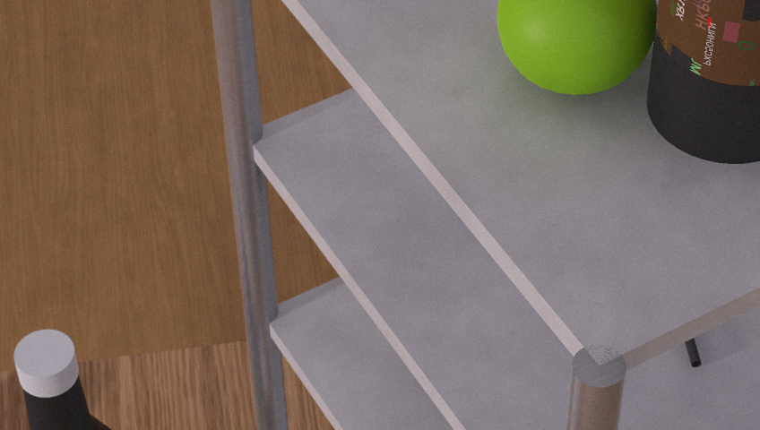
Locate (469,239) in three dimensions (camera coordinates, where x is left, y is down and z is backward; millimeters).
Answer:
(-40, 11, -865)

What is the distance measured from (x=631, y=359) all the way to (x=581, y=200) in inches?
2.74

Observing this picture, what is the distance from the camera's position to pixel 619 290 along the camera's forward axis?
0.671 m

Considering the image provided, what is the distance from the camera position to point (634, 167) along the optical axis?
70.9cm

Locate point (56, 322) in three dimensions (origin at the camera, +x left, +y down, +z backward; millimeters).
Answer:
(388, 129, -2316)

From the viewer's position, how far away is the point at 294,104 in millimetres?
2558

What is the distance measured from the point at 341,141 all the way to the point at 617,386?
293 mm

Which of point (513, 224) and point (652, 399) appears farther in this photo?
point (652, 399)

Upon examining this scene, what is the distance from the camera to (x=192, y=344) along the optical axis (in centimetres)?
229.1

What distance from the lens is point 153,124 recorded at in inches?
99.87

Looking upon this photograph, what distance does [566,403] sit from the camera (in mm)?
803

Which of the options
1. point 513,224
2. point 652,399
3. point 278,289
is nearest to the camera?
point 513,224

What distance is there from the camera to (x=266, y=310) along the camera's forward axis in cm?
99.7

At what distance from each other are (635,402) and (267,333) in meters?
0.265

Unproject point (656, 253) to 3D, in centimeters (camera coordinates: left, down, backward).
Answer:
(-9.7, 1.3, -68.2)

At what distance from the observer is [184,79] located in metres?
2.593

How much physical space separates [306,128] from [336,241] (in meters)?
0.073

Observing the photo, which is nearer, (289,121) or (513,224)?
(513,224)

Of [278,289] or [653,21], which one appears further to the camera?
[278,289]

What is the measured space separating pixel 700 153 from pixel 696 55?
0.046 meters

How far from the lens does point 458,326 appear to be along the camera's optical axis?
0.832 metres

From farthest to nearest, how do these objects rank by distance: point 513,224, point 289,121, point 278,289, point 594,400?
point 278,289 → point 289,121 → point 513,224 → point 594,400

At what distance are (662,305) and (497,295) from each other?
183 mm
